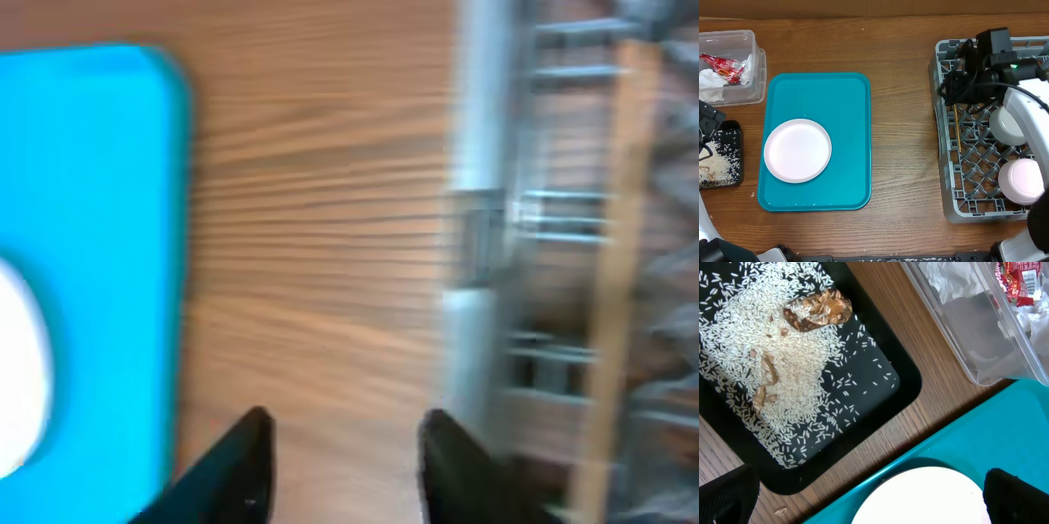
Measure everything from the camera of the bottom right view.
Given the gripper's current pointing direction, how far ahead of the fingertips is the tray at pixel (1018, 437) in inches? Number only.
7.5
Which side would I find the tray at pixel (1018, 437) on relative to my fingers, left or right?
right
